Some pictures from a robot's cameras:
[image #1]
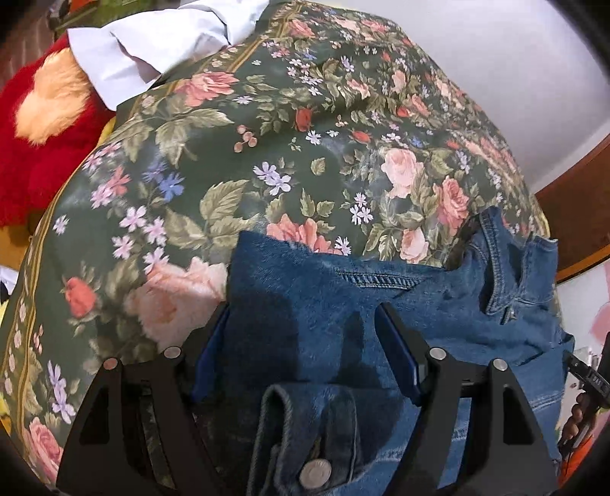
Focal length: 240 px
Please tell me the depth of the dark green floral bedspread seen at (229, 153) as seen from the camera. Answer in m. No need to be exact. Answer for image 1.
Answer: 0.14 metres
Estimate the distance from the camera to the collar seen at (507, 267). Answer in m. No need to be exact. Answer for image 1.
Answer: 0.16 metres
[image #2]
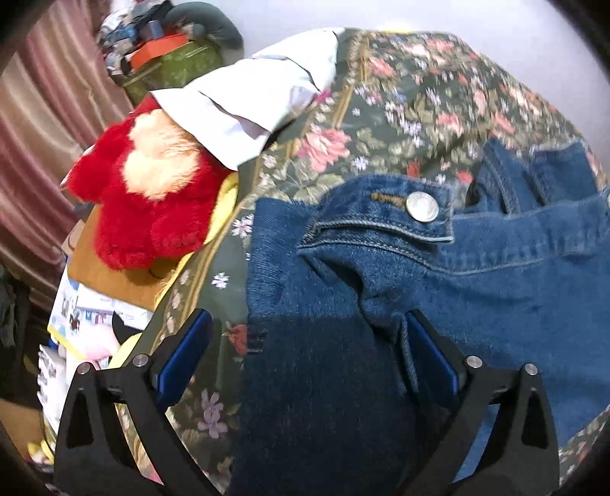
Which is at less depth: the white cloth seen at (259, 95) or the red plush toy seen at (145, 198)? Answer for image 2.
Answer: the red plush toy
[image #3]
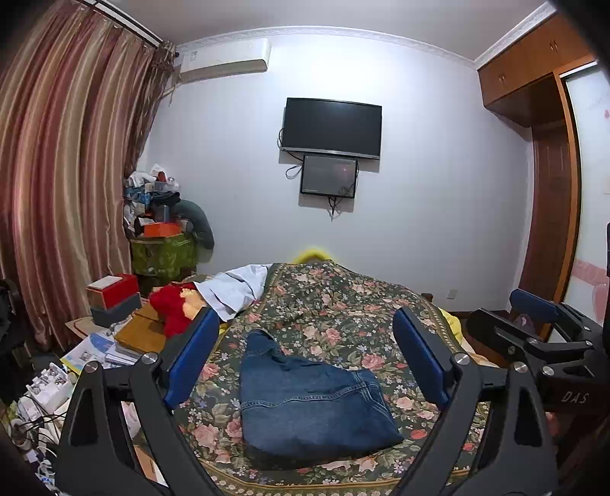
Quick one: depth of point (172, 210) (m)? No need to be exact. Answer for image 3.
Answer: 1.52 metres
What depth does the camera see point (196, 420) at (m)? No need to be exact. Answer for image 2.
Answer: 0.10 metres
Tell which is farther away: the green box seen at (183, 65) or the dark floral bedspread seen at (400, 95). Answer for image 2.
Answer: the green box
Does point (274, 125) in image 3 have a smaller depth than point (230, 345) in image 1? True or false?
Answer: false
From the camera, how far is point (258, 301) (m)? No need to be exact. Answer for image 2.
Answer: 0.11 metres
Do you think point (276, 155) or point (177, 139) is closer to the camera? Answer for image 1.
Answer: point (177, 139)
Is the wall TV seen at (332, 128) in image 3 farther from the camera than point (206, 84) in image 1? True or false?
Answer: true
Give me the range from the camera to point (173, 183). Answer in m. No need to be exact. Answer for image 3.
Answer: 1.59 metres
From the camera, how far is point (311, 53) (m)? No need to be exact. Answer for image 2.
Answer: 0.33 metres
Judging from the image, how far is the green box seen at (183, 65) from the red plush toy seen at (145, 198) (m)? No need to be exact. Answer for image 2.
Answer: 1.09 metres
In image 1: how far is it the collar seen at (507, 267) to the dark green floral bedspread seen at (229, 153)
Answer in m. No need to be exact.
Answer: 0.26 metres
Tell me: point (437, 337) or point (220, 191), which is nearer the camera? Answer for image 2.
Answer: point (437, 337)
